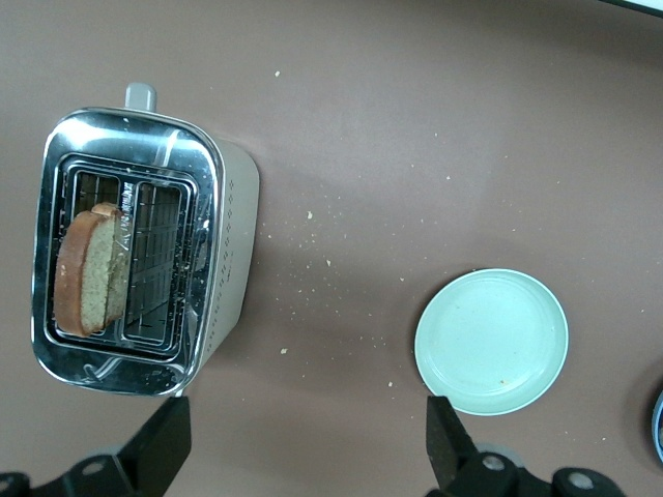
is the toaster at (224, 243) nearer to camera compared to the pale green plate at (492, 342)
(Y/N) Y
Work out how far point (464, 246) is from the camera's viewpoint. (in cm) 52.1
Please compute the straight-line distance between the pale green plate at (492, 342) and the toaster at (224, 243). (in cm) 37.5
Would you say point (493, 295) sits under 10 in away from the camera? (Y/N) N
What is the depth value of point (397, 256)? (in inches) 20.6
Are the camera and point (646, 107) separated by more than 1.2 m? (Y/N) N
